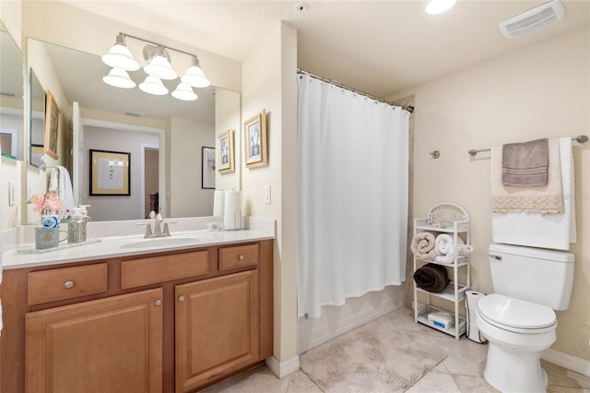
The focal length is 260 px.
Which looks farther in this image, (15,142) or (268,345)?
(268,345)

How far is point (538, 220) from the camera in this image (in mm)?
1796

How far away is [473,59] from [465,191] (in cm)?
109

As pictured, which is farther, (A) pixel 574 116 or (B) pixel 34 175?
(A) pixel 574 116

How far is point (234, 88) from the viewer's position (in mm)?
2096

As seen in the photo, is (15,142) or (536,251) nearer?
(15,142)

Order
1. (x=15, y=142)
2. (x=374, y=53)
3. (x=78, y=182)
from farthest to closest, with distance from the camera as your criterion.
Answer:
(x=374, y=53) → (x=78, y=182) → (x=15, y=142)

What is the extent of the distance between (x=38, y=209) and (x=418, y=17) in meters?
2.38

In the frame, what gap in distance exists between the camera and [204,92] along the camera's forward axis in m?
2.01

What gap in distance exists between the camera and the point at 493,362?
63.3 inches

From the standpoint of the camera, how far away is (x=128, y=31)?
1677 mm

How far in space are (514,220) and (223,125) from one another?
233 cm

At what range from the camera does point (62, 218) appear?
4.78ft

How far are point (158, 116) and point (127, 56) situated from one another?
0.44m

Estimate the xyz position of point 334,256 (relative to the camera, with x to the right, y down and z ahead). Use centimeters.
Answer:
(31, 47, 203)

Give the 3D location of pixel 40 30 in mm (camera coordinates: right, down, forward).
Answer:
(-1432, -930, 1460)

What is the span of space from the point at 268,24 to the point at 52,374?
2.12m

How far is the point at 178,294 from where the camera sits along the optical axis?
1375mm

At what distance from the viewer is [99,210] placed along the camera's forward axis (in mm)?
1658

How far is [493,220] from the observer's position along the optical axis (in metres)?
2.01

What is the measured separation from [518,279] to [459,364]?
0.72 meters

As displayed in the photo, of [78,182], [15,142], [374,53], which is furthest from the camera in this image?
[374,53]

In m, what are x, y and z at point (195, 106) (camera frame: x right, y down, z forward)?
(-0.77, -0.70, 2.01)
